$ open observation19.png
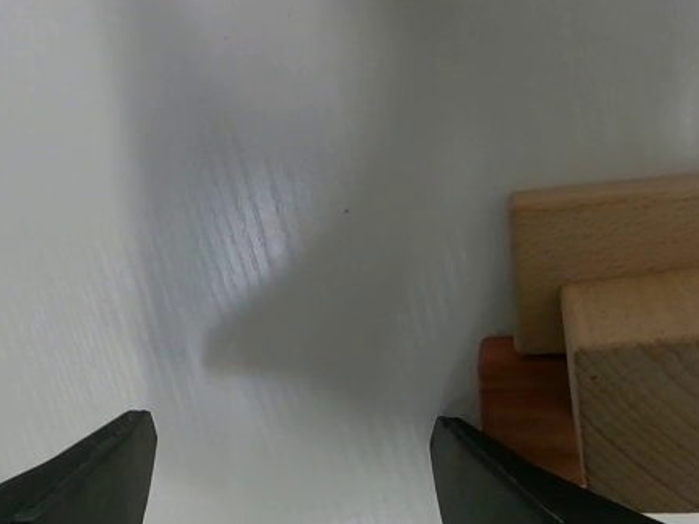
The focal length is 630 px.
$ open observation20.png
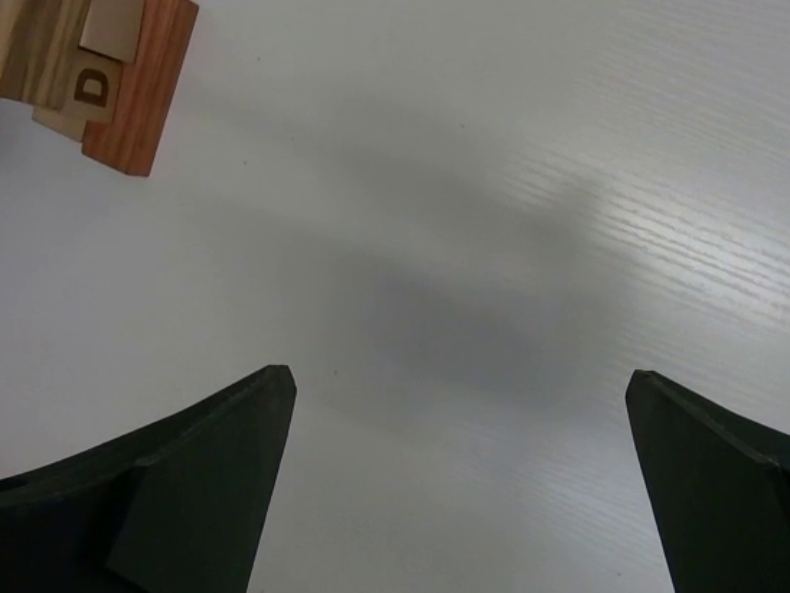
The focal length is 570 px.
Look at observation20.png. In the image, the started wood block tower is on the left.
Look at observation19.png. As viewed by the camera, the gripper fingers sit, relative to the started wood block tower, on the left.
